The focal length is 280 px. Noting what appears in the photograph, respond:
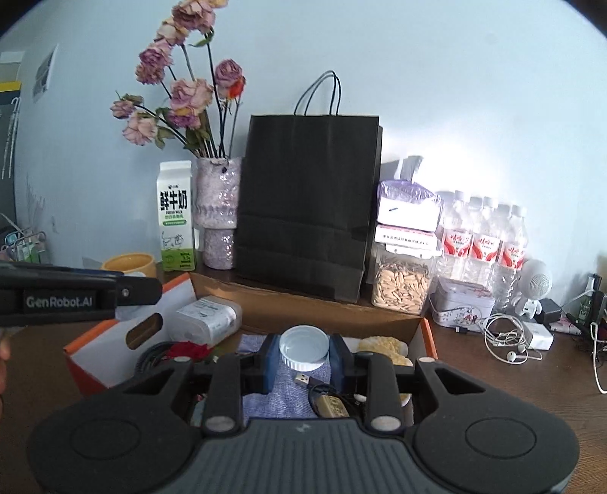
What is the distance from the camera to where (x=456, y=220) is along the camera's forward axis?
48.0 cm

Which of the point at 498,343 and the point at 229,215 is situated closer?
the point at 498,343

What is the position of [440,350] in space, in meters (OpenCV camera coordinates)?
(0.202, 0.113, 0.375)

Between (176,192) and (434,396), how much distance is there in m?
0.57

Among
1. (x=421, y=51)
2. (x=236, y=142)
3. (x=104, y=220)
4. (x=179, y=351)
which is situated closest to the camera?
(x=179, y=351)

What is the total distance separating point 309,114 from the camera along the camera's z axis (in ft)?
1.71

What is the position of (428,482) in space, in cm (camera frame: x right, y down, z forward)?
(2.2, 3.7, 3.7)

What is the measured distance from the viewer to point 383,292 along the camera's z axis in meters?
0.48

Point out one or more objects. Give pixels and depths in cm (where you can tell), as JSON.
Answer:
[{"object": "yellow plush toy", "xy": [383, 348]}, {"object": "box", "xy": [427, 334], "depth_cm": 28.0}, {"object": "USB plug", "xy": [304, 378]}, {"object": "purple cloth pouch", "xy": [266, 403], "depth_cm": 19.7}, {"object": "white packet", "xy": [209, 317], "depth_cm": 32.1}, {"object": "smaller white cap", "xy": [304, 344], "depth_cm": 13.7}]

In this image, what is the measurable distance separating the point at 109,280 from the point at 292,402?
0.525ft

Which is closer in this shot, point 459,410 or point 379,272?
point 459,410

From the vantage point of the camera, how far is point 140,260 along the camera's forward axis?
1.414ft

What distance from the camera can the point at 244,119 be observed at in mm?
572

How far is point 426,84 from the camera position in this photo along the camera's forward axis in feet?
1.40

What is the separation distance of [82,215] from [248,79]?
96.2 cm

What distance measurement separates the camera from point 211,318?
32.2 centimetres

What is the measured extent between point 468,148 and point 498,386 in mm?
430

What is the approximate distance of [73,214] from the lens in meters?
0.97
